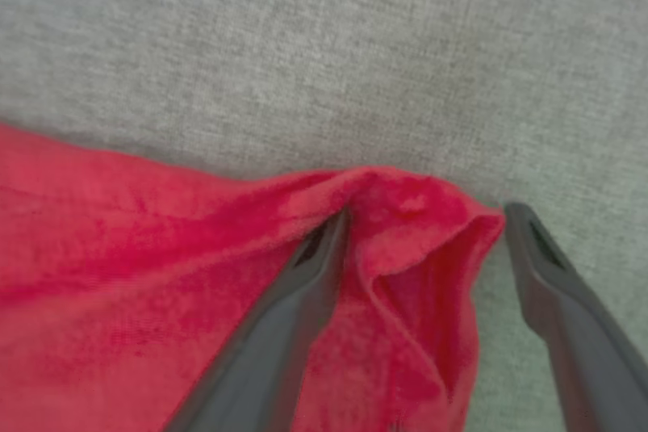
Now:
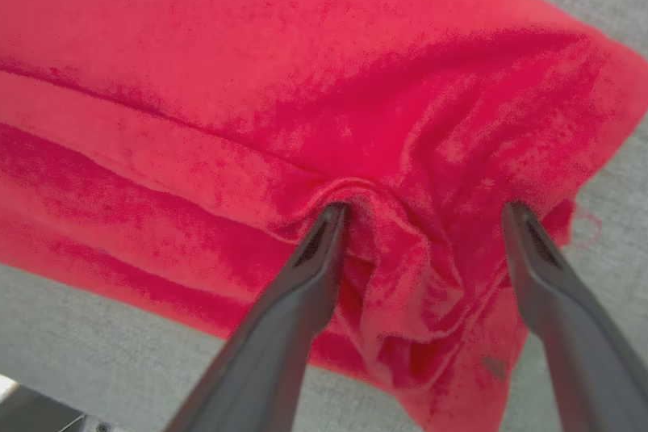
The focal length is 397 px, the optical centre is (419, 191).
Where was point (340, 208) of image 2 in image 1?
moved
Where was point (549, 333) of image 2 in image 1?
on the gripper
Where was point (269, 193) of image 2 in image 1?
moved
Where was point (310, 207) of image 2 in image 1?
moved
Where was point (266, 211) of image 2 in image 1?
moved
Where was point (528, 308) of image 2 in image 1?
on the gripper
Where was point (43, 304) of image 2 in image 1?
out of view
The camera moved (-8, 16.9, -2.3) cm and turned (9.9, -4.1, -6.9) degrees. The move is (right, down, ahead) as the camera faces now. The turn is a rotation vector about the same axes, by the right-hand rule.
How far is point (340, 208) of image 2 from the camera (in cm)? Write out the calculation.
Same point in image 1: it moved, so can't triangulate
Estimated depth ≈ 10.2 cm
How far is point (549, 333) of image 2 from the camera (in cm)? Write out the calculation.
Same point in image 1: it moves with the camera, so can't triangulate
Estimated depth ≈ 7.7 cm
